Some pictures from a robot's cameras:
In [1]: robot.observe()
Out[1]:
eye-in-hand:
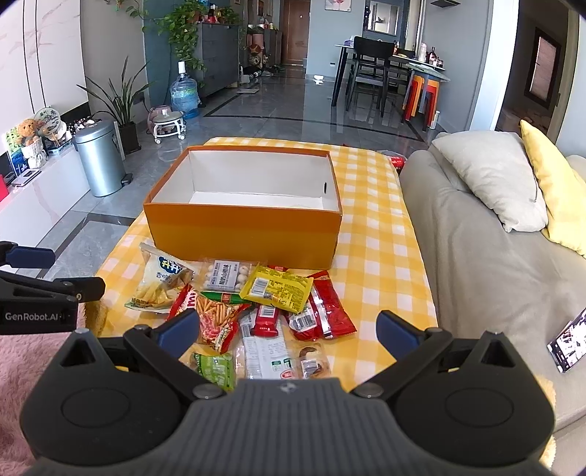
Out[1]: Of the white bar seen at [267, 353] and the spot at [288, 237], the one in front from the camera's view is the white bar seen at [267, 353].
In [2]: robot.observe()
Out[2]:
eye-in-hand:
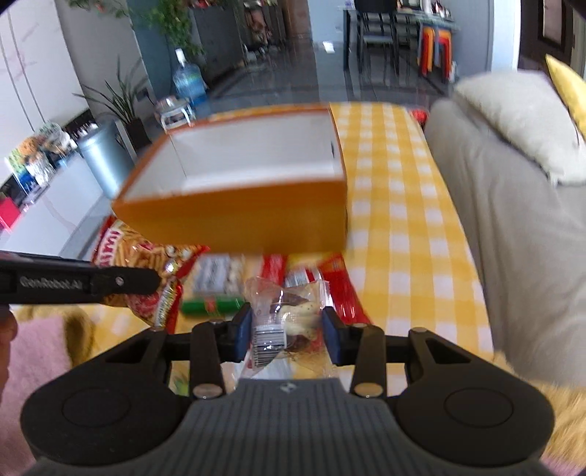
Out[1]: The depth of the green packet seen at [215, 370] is 28 cm.
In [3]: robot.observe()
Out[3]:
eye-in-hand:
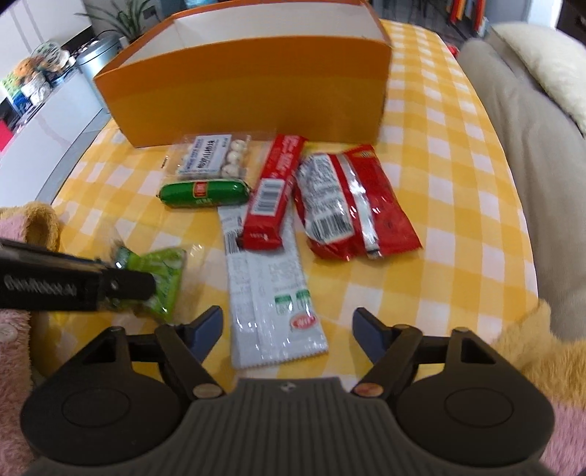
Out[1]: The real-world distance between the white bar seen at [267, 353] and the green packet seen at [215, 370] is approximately 7 cm.
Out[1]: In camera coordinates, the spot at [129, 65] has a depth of 162 cm.
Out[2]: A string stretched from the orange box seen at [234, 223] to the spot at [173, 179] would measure 23 cm.
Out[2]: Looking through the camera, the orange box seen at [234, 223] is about 31 cm away.
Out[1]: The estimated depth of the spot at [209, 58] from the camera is 236 cm.
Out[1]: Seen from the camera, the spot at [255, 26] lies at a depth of 388 cm.
